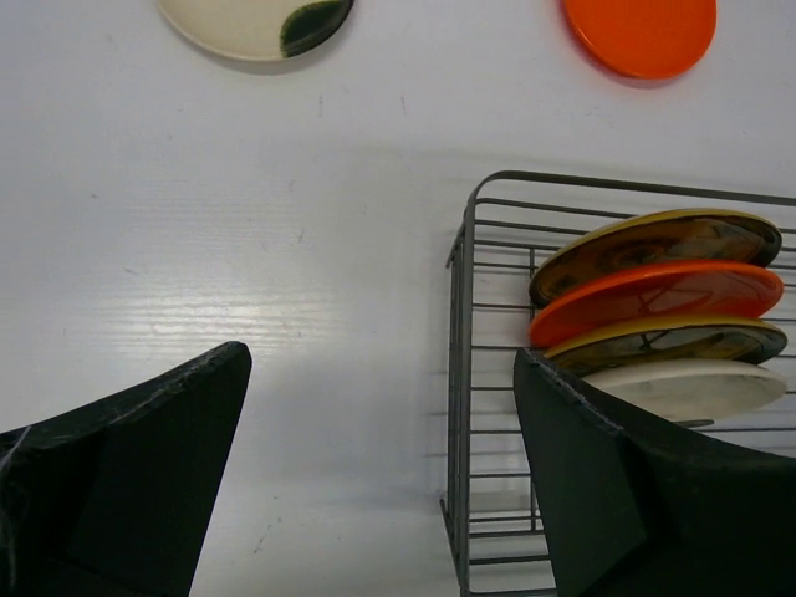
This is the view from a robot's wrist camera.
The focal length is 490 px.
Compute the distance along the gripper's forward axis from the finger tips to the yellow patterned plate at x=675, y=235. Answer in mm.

116 mm.

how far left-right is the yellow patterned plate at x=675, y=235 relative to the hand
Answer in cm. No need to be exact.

Right 16 cm.

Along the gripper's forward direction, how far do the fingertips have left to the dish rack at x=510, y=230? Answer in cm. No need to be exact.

21 cm.

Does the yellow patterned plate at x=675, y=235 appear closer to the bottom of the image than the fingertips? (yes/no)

No.

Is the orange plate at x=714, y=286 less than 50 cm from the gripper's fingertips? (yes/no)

Yes.

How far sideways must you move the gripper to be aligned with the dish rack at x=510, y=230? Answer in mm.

Right 93 mm.

